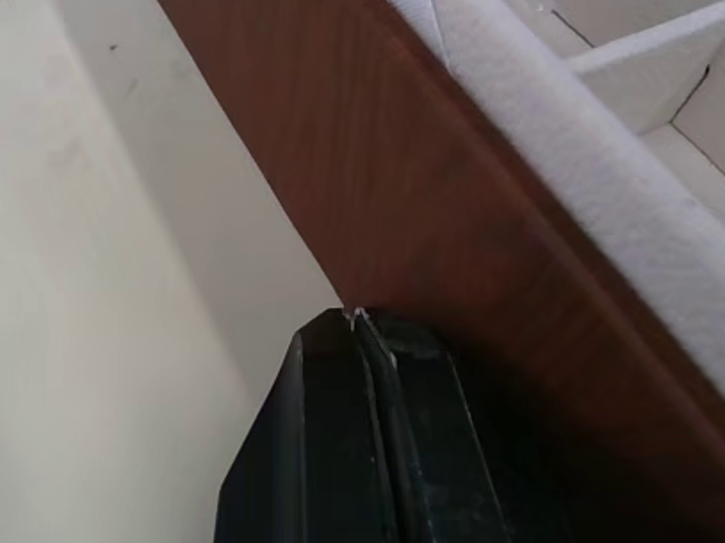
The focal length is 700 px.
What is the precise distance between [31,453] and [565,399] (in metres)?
0.071

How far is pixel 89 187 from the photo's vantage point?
11.8cm

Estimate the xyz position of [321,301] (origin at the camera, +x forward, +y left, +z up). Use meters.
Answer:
(0.114, 0.007, -0.005)

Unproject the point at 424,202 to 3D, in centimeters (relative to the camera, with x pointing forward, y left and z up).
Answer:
(7.7, -0.7, 0.8)

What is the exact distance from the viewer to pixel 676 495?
0.063m

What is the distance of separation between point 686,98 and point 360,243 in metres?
0.067

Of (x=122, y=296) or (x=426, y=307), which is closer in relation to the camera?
(x=426, y=307)

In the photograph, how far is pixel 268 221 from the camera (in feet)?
0.396

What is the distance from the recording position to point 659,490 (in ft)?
0.213

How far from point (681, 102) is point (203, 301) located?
0.289 feet

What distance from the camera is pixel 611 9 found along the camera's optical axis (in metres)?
0.133

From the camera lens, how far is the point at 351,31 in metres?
0.078

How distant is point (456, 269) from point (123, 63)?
9.2 cm

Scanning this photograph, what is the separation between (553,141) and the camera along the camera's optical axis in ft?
0.207

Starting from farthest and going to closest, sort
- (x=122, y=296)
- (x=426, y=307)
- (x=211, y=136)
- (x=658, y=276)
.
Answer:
1. (x=211, y=136)
2. (x=122, y=296)
3. (x=426, y=307)
4. (x=658, y=276)

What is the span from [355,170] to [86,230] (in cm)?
5.2

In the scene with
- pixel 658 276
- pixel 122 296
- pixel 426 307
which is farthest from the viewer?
pixel 122 296

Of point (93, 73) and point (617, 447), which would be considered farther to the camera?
point (93, 73)

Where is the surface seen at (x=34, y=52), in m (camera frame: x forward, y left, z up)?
(0.133, 0.065, 0.044)

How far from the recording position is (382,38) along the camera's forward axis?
0.074 metres

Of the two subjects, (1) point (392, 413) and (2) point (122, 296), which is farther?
(2) point (122, 296)

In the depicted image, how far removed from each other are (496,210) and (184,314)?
59 millimetres

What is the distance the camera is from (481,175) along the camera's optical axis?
0.068 m
